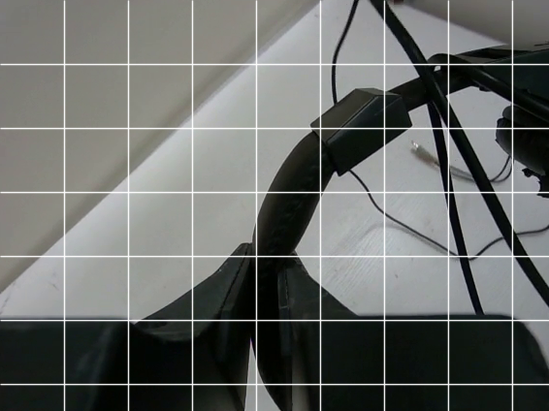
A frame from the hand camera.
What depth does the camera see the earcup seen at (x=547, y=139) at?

11.0cm

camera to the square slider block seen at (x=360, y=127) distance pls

10.9cm

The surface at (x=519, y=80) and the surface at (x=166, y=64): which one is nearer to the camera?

the surface at (x=519, y=80)

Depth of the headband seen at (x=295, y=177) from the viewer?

11.3cm

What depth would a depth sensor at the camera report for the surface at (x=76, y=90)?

54.7cm

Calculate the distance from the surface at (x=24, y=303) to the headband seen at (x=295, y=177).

66.1cm

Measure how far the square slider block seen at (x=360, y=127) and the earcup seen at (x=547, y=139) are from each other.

5.7cm

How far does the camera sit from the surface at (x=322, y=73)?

70.0cm

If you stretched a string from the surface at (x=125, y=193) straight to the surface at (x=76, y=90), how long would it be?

18.8cm

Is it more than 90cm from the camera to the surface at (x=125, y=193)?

no

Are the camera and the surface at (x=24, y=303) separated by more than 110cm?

no

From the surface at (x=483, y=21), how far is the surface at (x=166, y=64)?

57.7cm

